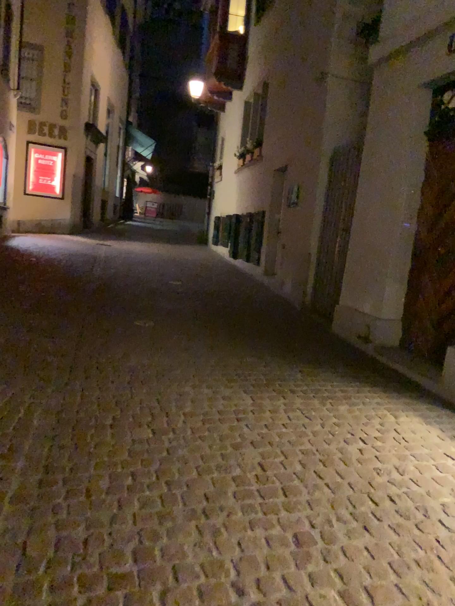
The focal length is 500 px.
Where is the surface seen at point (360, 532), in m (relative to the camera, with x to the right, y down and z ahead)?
(0.54, 0.96, 2.04)

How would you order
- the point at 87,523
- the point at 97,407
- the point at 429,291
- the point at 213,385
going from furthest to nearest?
the point at 429,291, the point at 213,385, the point at 97,407, the point at 87,523

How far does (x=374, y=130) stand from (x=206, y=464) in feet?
12.4

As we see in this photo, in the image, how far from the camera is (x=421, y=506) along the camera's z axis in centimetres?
226

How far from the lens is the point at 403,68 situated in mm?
4480

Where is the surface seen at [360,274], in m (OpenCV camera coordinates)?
(1.31, -0.21, 4.91)

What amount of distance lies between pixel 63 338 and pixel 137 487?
7.81ft

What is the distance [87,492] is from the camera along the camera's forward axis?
2.20 metres

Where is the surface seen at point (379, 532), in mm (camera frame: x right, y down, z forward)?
(622, 964, 2049)

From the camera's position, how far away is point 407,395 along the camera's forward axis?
11.9 ft

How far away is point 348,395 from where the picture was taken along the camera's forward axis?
3.57 meters

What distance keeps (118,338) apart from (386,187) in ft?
9.40

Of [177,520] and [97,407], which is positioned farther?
[97,407]

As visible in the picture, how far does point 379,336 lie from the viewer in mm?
4641

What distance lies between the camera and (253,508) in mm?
2158

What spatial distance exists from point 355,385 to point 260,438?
4.08 ft

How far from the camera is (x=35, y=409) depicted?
9.73ft

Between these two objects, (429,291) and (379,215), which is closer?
(429,291)

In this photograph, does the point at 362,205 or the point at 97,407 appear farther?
the point at 362,205

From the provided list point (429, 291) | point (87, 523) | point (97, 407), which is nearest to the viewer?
point (87, 523)

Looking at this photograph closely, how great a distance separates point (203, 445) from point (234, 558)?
86 centimetres

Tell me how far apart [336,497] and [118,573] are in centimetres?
103

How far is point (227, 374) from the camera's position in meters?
3.82
